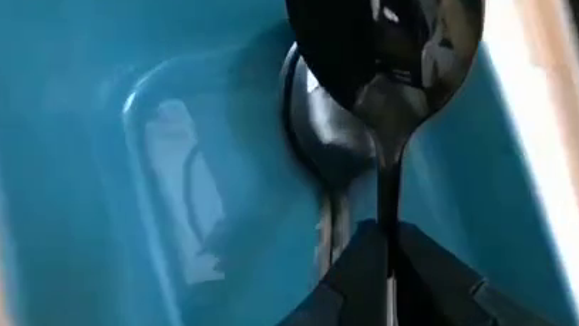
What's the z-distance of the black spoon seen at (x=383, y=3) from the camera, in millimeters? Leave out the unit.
91

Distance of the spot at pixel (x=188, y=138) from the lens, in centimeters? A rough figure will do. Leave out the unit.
18

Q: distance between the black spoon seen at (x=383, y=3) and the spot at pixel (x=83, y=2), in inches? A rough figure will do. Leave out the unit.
3

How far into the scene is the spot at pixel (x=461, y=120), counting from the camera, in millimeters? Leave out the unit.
161

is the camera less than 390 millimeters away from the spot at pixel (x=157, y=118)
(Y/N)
Y

